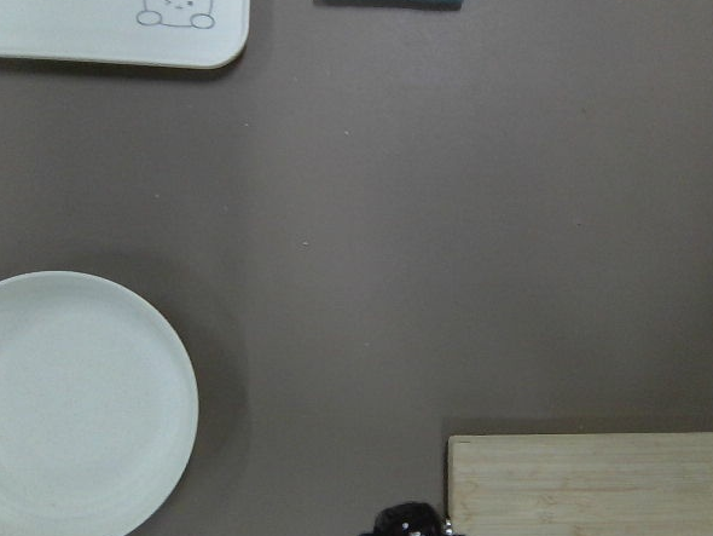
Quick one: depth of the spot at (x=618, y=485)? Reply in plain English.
Somewhere near 43.2 cm.

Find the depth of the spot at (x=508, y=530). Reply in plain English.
Somewhere near 42.4 cm.

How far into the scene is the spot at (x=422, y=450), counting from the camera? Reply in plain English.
43.9 cm from the camera.

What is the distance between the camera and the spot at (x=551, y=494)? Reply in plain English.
Roughly 42.8 cm from the viewpoint.

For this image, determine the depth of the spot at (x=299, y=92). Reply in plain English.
44.9 cm or so.

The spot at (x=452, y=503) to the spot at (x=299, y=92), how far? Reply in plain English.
34.2 cm or so.

